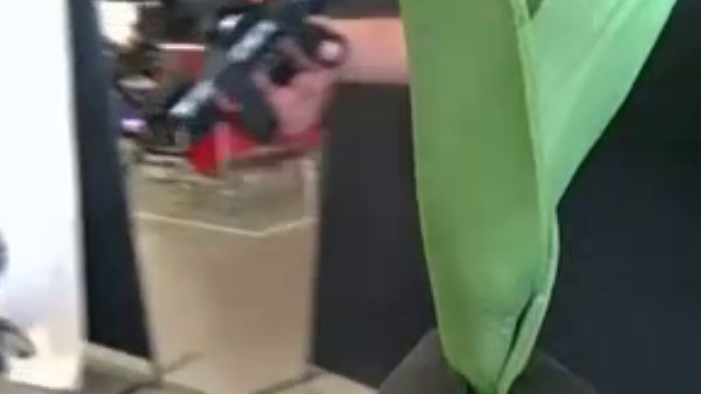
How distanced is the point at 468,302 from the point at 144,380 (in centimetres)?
301.2

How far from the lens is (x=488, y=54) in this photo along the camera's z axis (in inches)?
3.52

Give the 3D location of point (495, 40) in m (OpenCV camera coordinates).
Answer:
(0.017, -0.018, 0.089)

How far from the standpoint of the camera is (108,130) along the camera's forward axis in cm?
269.5

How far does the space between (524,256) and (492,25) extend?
26 millimetres

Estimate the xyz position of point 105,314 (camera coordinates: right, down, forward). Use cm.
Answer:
(-86.0, 42.1, 283.9)

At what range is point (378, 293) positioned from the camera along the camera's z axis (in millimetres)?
2522

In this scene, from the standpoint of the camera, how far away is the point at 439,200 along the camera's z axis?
3.62 inches

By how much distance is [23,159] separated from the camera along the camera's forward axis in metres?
2.963

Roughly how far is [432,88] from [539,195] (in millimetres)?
18

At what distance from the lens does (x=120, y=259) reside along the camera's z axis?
2.791m

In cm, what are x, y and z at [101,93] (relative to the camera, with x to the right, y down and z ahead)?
(-81.4, -33.7, 267.3)

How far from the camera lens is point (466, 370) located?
0.088 metres

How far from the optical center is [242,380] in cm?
279.3

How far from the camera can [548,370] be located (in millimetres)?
88
